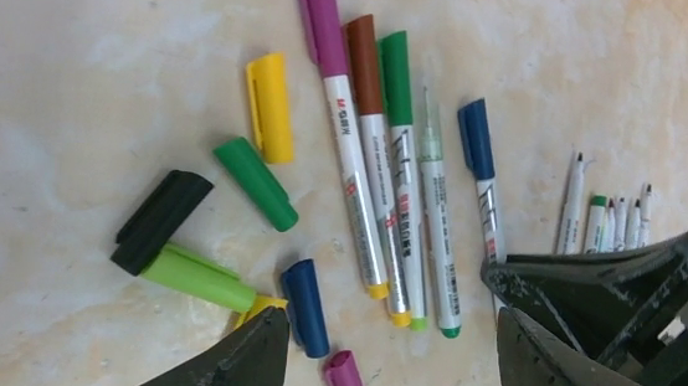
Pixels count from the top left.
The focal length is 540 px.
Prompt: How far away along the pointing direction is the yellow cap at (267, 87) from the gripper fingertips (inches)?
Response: Approximately 3.8 in.

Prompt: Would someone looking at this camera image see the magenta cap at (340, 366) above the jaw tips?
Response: Nope.

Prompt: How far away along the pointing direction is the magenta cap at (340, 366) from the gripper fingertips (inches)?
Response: Approximately 1.3 in.

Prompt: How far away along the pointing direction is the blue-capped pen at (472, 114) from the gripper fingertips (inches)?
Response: Approximately 5.9 in.

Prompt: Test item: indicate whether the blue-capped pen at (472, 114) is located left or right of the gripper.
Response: My answer: right.

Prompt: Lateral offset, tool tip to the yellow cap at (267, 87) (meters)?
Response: It's 0.047 m to the left.

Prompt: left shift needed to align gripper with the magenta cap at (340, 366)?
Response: yep

